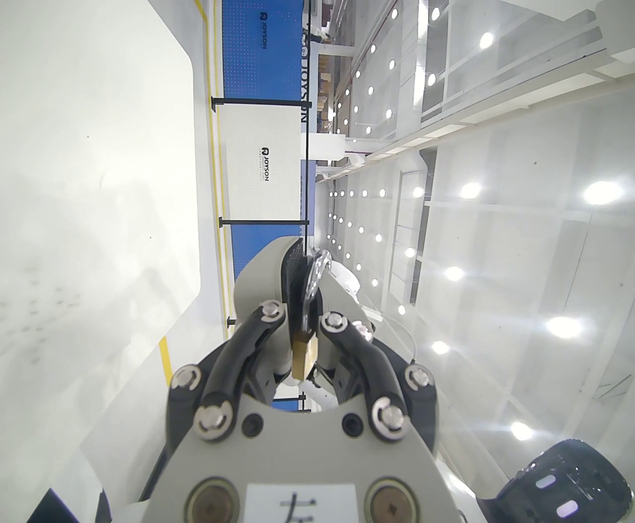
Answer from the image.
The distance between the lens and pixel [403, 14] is 9.04m.
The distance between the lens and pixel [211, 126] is 2.79m.
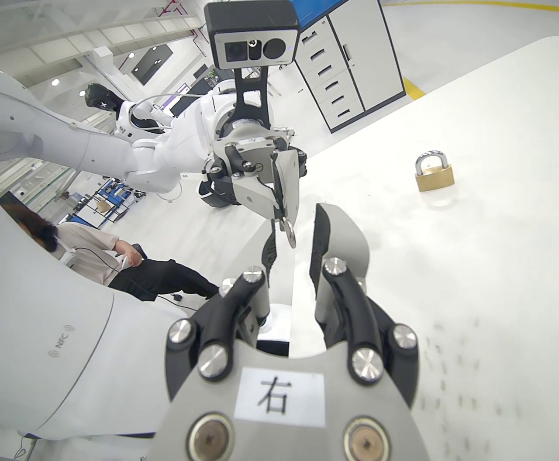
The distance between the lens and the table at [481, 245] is 0.22m.
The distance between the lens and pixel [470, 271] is 0.21m.
